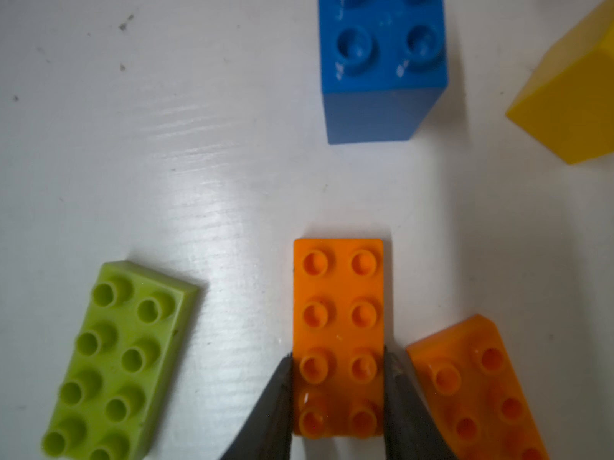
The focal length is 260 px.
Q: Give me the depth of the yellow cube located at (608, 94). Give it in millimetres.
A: That's 72 mm.
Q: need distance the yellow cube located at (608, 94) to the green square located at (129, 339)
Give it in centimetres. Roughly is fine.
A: Somewhere around 17 cm.
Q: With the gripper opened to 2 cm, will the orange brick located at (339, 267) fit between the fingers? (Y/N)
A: N
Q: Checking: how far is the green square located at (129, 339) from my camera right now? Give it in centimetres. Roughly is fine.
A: Around 9 cm.
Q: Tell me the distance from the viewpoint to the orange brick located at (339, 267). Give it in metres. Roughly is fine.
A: The orange brick located at (339, 267) sits about 0.09 m away.
